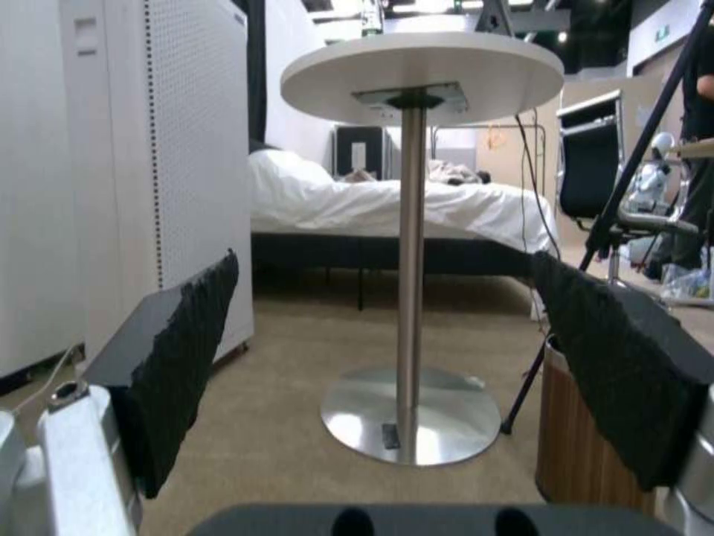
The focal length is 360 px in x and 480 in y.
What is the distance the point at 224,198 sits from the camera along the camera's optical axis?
137.5 centimetres

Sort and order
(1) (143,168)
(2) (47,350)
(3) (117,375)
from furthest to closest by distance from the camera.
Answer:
(2) (47,350)
(1) (143,168)
(3) (117,375)

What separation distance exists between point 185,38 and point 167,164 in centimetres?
31.8

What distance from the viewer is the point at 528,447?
1.023 m

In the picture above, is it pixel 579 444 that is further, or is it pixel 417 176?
pixel 417 176

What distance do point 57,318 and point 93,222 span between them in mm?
579

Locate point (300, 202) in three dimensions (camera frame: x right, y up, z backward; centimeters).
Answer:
(-37.3, 32.9, -239.9)

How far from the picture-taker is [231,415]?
1142 millimetres

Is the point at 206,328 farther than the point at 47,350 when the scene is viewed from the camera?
No

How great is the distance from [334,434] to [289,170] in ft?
5.505

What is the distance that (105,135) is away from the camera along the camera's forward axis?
3.448 feet

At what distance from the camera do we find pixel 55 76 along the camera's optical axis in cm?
137.3

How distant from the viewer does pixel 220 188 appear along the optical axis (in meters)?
1.348

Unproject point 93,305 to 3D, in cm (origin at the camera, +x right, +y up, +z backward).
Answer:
(-82.0, -8.7, -112.4)

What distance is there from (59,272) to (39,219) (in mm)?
170

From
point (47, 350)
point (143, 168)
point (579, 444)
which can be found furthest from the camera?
point (47, 350)

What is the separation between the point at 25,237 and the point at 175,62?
0.781 meters

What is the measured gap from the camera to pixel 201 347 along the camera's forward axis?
99 millimetres

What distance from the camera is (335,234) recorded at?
2.432 meters

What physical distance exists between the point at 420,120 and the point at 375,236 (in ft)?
4.382

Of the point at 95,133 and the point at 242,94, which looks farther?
the point at 242,94

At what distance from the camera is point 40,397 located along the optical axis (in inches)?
47.01

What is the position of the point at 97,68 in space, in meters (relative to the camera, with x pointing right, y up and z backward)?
(-0.747, 0.433, -1.036)
